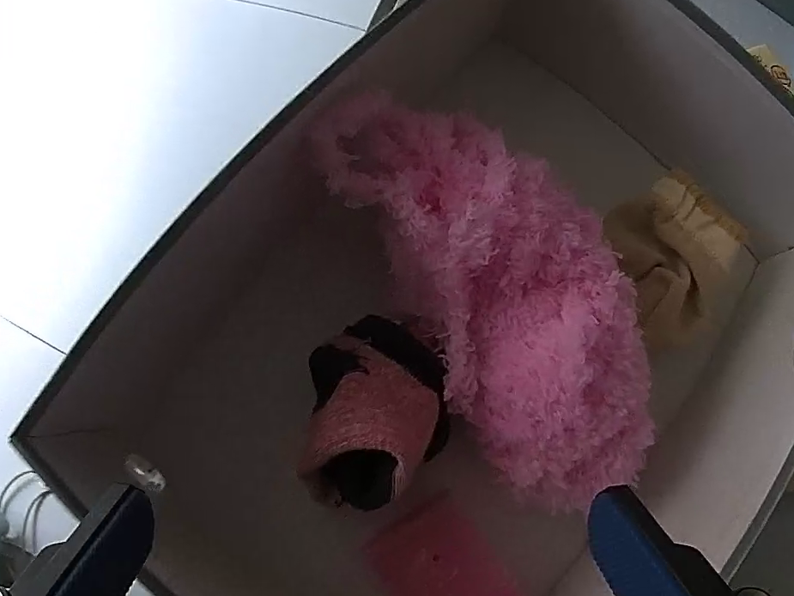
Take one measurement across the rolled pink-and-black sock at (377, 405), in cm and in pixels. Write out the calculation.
Real span ≈ 7.2 cm
Opposite edges: (368, 511), (386, 316)
Span in the image = sqrt((386 - 368)^2 + (511 - 316)^2) = 196 px
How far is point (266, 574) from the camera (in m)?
0.203
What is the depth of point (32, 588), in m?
0.064
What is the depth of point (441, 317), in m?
0.178
